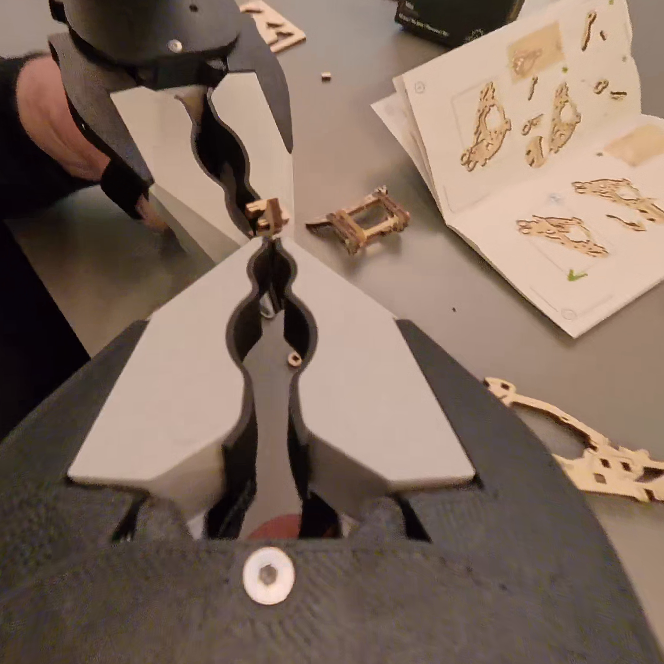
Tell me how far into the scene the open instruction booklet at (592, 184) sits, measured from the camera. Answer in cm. 26.9 cm
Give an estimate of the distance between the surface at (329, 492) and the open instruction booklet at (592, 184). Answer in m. 0.271 m
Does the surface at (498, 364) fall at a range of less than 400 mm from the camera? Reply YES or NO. YES
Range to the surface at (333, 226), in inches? 10.0 in
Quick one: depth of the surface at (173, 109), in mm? 150 mm
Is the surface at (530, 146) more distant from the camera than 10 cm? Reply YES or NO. YES
